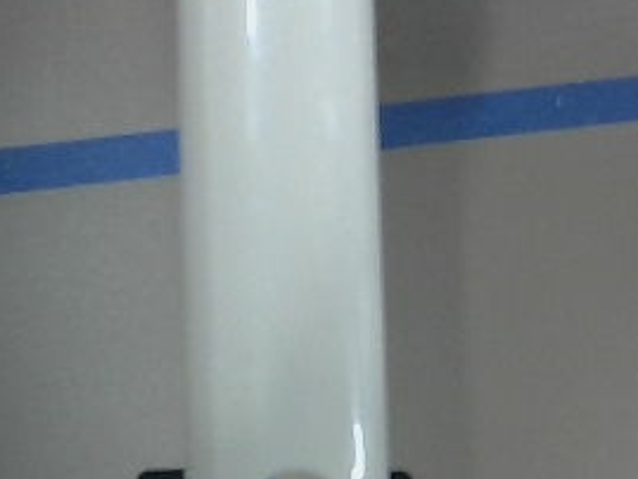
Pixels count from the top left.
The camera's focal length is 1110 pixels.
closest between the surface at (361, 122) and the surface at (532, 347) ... surface at (361, 122)
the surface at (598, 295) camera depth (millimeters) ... 266
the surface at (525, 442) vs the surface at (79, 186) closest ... surface at (79, 186)
